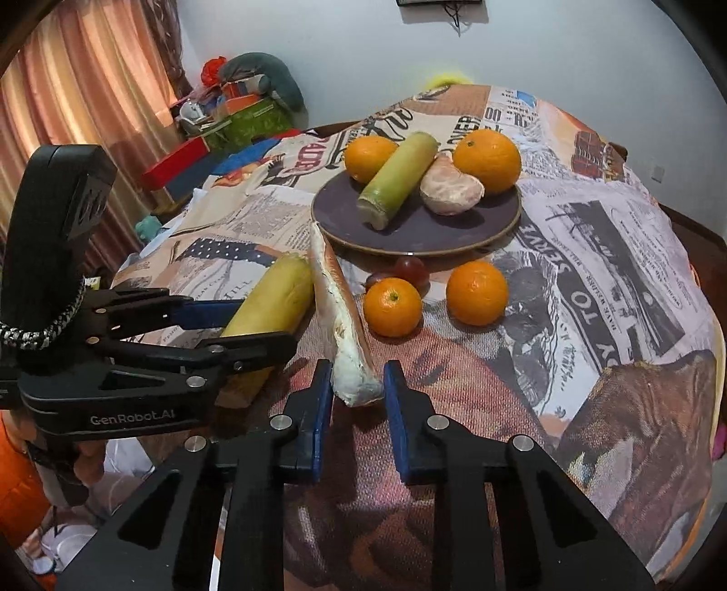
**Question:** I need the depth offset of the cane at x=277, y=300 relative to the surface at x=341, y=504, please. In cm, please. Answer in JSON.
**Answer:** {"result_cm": 6.4}

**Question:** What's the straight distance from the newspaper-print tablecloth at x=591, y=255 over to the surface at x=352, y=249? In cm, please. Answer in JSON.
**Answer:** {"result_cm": 19.5}

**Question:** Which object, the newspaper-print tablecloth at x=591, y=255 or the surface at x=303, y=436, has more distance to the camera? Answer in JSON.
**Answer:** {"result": "newspaper-print tablecloth at x=591, y=255"}

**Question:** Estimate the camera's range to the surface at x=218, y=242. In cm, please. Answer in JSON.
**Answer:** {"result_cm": 27.1}

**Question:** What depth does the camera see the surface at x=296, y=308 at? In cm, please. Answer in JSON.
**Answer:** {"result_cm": 16.9}

